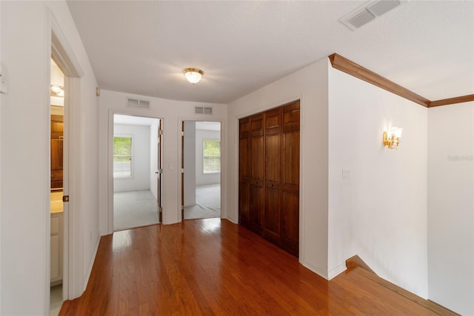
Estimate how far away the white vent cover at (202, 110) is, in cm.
424.2
